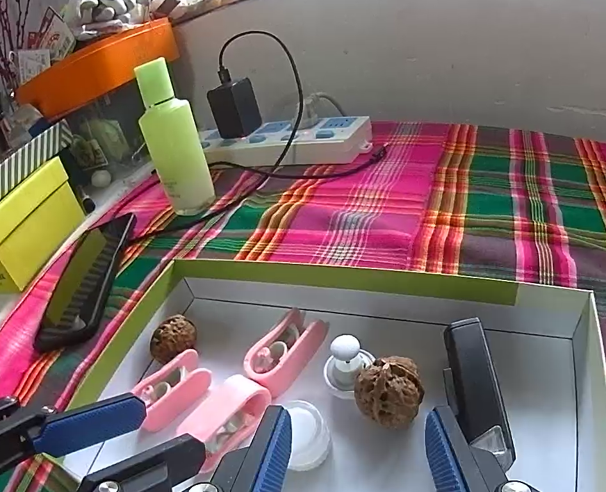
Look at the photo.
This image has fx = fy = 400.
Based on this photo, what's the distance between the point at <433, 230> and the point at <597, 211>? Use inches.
Best guess: 6 in.

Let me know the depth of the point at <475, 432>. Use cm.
12 cm or so.

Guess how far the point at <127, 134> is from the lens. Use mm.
About 549 mm.

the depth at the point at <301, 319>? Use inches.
Close to 8 in.

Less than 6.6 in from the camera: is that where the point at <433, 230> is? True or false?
False

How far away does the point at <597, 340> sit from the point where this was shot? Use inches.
Maybe 5 in.

